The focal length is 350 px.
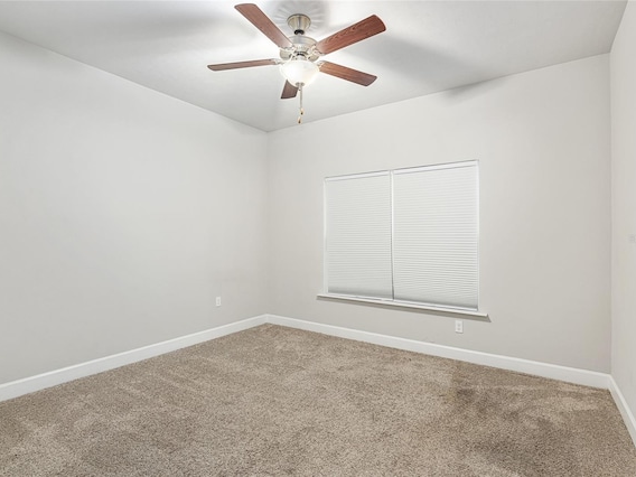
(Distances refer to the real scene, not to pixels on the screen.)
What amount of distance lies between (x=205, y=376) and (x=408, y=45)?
3.16 meters

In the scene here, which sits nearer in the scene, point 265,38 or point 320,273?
point 265,38

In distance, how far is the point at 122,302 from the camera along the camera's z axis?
3270 millimetres

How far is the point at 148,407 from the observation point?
2472 mm

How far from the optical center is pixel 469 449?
6.60 ft

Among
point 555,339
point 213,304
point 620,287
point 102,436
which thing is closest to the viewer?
point 102,436

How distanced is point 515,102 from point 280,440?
3328mm

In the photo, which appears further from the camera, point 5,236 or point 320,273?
point 320,273

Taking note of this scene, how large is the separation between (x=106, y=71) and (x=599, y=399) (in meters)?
4.80

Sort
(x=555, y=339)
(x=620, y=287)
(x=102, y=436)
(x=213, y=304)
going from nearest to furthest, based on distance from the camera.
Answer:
(x=102, y=436) → (x=620, y=287) → (x=555, y=339) → (x=213, y=304)

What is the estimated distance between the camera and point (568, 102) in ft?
9.73

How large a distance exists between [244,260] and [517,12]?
3.63 metres

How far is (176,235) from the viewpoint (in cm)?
374

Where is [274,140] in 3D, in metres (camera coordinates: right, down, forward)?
(-0.60, -1.35, 4.83)

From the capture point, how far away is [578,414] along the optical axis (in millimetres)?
2408

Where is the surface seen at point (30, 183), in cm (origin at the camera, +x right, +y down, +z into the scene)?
(-221, -43, 266)

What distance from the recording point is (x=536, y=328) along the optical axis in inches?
123

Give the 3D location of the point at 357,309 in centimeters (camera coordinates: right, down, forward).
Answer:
(46, 83, 414)

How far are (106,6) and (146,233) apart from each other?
1.93 m

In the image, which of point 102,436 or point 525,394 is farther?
point 525,394

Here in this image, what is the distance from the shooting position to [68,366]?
288 centimetres

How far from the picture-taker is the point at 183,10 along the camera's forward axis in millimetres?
2253

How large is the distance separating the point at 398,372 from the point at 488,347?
3.03 ft
